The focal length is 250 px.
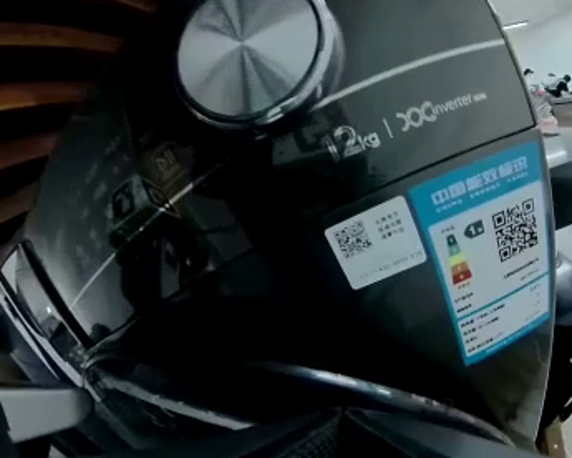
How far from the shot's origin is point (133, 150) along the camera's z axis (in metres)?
0.13

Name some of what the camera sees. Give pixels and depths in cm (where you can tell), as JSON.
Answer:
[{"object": "blue-and-white energy sticker", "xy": [486, 266], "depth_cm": 9.5}, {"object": "silver dial", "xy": [251, 45]}]

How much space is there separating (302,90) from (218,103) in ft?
0.10

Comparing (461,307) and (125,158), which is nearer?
(461,307)

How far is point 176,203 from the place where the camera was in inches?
5.13

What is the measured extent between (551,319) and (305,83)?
0.18m

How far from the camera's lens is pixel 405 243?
0.339 feet

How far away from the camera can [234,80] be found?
0.09 metres

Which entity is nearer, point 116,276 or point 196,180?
point 196,180

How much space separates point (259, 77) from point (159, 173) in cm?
7.1

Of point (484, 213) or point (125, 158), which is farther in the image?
point (125, 158)

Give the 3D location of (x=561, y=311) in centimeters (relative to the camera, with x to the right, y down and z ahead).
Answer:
(83.6, 20.8, 45.1)

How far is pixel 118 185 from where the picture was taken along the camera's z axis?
0.14 m

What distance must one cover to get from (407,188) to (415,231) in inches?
0.77

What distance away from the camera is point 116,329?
7.21 inches

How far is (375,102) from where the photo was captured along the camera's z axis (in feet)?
0.31

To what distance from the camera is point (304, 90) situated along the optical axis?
86 mm

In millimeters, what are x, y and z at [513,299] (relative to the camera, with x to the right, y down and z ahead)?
(121, 33, 95)
